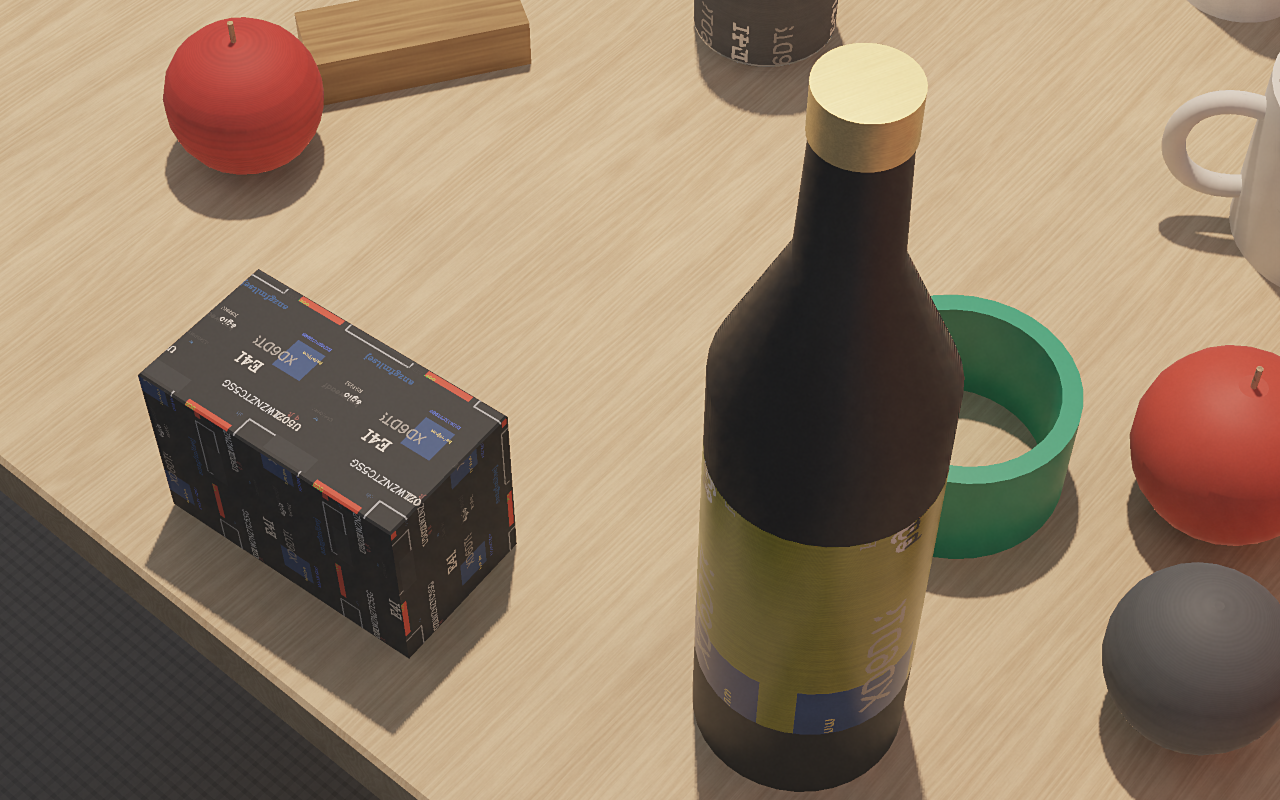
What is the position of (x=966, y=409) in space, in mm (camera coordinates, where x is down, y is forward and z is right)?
(4, 867, 131)

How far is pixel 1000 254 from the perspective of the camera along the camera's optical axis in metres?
0.92

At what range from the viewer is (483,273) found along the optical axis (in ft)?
2.99

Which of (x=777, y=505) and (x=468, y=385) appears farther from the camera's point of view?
(x=468, y=385)

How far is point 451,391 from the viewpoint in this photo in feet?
2.52

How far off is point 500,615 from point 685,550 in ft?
0.25

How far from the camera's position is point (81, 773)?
4.757 feet

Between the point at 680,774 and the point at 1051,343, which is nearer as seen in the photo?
the point at 680,774

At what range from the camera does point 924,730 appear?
77.5 cm

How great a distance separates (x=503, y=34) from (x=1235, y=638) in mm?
436

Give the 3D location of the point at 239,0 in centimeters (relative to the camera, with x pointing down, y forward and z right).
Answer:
(-18.8, 101.9, -18.9)

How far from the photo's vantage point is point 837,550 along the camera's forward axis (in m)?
0.64

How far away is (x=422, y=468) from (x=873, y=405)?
0.661ft

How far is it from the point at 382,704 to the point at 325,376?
12.0 centimetres

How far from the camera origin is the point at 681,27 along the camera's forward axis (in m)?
1.01

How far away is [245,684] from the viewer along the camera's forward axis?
0.81 meters
